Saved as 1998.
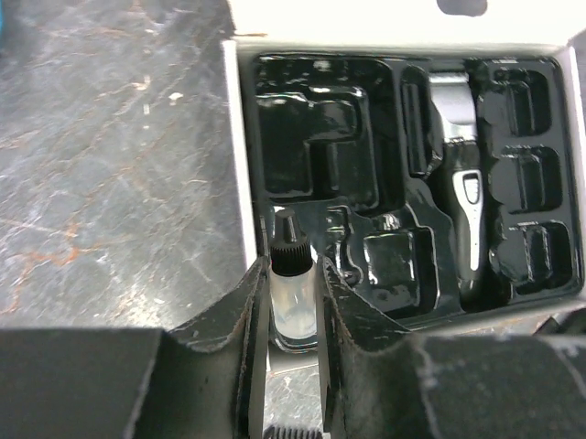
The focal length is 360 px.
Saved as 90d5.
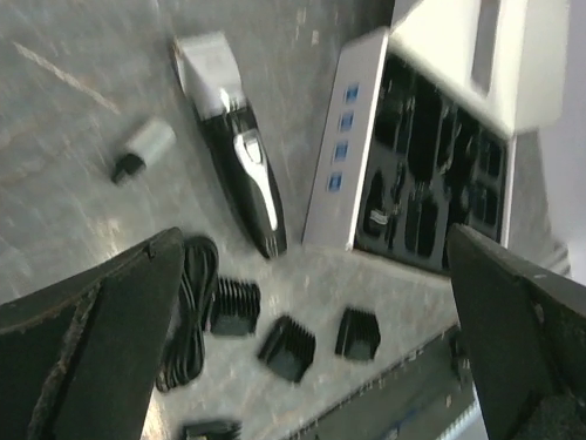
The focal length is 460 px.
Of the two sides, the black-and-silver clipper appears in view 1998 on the right.
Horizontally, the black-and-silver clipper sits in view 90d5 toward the left.
